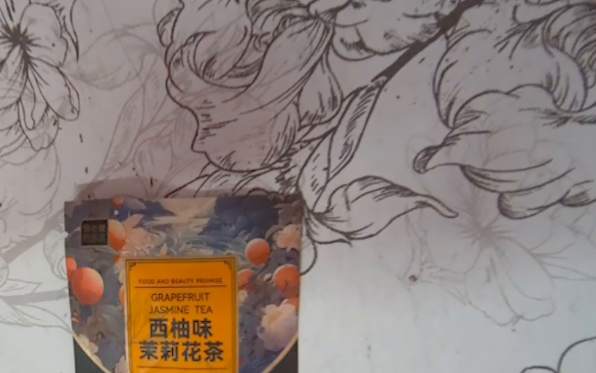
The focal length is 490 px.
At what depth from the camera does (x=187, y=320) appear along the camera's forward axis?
15.9 cm

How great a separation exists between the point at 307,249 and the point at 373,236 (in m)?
0.021

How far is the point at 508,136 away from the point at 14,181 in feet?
0.527

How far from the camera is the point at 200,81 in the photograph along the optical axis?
0.172 metres

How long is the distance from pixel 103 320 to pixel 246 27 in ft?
0.339

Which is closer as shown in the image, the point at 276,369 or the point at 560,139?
the point at 276,369

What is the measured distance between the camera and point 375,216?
0.177 m

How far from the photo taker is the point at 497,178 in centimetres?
18.3

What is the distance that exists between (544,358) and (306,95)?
0.348 feet

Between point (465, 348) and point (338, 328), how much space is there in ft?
0.126

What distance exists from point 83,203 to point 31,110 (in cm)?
3.7

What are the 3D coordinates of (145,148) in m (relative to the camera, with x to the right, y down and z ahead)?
(-0.052, -0.013, 0.167)

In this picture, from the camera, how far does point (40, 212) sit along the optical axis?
15.9 cm

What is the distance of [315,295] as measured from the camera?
172mm

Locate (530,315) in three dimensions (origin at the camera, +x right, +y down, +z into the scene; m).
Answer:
(0.068, 0.039, 0.181)

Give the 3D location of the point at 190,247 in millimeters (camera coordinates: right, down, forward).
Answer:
(-35, 18, 163)

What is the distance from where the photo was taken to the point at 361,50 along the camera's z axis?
18.0 centimetres

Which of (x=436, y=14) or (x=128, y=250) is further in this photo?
(x=436, y=14)

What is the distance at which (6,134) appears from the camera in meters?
0.160

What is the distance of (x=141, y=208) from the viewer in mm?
163
